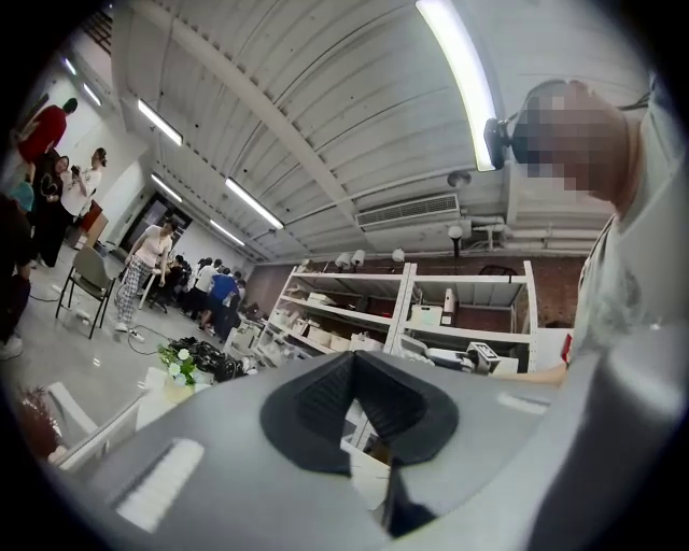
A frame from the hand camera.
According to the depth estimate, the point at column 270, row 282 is 4.66 m from the camera.
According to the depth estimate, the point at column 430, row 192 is 1.68 m from the camera.
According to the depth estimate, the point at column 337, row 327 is 2.39 m from the camera.
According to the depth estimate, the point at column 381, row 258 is 2.65 m from the camera.
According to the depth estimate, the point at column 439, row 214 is 1.61 m from the camera.
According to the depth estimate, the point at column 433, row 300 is 1.77 m from the camera.
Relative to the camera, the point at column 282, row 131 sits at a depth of 1.36 m.
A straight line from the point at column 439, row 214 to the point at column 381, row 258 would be 1.21 m long.
